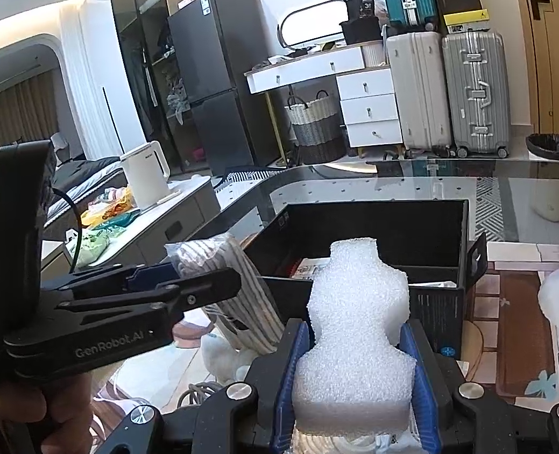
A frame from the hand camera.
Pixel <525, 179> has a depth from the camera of 42 cm.
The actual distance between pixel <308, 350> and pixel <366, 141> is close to 205 cm.
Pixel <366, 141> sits 200 cm from the camera.
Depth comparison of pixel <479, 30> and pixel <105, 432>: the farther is pixel <479, 30>.
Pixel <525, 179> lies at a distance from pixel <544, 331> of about 34 cm.
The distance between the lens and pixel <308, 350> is 11 cm.
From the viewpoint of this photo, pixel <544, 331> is 18 cm away.
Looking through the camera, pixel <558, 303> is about 20 cm away.
